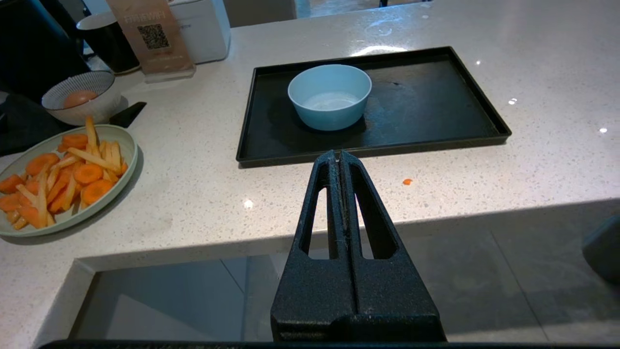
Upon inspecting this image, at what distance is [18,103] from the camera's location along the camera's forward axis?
19.85 inches

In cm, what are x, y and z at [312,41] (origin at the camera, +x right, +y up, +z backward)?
(0.4, 28.4, -65.3)

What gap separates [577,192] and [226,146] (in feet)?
1.457

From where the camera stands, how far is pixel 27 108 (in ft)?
1.655

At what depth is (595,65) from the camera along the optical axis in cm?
49.9

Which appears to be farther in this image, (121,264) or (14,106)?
(14,106)

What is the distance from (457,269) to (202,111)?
3.341ft

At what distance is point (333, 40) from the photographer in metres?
0.648

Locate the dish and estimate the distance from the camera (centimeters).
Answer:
[330, 96], 50.2 centimeters

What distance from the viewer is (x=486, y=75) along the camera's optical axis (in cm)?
51.5

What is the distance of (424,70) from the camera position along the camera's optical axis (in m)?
0.532

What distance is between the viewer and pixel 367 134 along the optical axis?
441 millimetres

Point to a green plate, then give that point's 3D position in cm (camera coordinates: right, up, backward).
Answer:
(129,150), at (-26.5, 4.2, -45.7)

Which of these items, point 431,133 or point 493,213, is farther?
point 431,133

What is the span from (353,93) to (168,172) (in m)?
0.298

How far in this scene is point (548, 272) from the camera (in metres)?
1.068

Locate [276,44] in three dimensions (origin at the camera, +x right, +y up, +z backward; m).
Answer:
(-0.072, 0.280, -0.659)

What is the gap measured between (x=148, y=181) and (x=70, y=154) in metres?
0.115

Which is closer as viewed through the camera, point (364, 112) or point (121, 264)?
point (121, 264)
